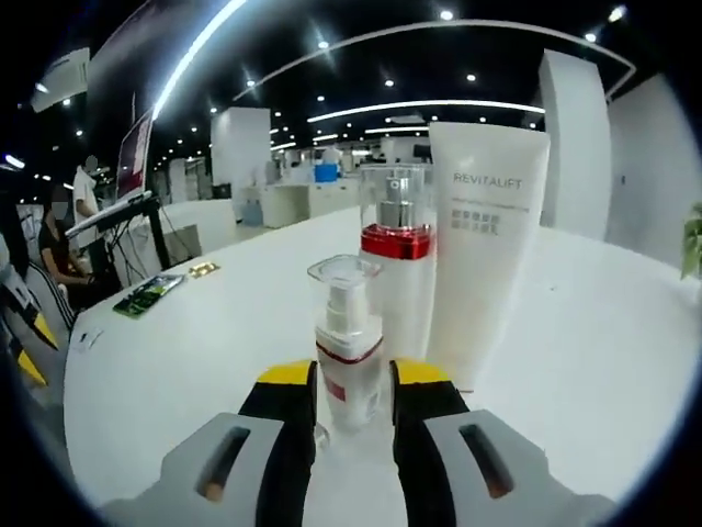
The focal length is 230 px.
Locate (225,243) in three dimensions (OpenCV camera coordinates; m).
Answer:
(-1.158, -0.146, 1.881)

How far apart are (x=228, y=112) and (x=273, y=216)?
8.358 feet

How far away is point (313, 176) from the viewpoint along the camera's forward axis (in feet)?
10.585

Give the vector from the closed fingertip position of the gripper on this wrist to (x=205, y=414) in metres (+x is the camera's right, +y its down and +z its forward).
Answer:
(-0.131, 0.070, 0.000)

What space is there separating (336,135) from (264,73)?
8.719ft

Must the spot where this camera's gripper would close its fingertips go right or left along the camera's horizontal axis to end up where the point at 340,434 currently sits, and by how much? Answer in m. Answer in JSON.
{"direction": "left", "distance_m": 0.020}

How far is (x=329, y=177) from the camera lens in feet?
9.781

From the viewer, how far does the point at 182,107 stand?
2915 mm

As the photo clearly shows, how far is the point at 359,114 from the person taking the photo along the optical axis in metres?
4.811

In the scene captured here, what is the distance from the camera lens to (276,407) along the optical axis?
6.4cm

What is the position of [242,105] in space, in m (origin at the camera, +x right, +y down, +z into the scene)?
(-2.376, -3.305, 3.794)

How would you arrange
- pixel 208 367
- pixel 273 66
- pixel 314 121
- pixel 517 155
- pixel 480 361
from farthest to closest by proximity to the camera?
pixel 314 121 > pixel 273 66 > pixel 208 367 > pixel 480 361 > pixel 517 155

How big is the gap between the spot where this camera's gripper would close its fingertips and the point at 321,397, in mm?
71

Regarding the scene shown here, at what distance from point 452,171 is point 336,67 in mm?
4340

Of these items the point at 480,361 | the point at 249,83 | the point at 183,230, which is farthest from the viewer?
the point at 249,83

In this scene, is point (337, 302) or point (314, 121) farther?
point (314, 121)

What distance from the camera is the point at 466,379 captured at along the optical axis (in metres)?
0.117

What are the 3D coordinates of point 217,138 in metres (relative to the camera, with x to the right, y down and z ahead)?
(-2.812, -2.499, 3.754)

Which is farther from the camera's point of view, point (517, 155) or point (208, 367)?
point (208, 367)

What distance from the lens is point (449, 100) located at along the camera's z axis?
3.698 metres

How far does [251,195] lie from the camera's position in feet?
12.861

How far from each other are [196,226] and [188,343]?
6.019 feet

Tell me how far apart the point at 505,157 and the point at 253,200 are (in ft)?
14.457

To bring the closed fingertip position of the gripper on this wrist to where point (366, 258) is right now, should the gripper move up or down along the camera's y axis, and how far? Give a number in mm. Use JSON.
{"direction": "up", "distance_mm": 56}

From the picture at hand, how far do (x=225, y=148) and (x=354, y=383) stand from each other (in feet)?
16.382

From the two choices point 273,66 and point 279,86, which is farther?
point 279,86

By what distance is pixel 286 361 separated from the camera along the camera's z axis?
7.70 inches
